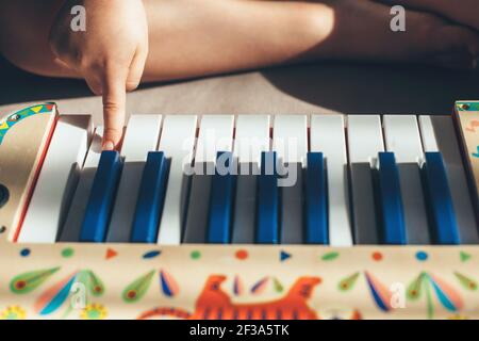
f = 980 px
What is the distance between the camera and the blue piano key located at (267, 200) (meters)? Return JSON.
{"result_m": 0.544}
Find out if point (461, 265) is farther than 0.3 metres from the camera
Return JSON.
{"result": true}
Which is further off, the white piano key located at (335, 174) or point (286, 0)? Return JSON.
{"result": "point (286, 0)"}
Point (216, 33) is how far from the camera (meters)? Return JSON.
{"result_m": 0.708}
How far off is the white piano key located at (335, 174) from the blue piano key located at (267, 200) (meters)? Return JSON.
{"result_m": 0.047}
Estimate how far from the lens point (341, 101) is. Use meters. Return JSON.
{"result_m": 0.688}
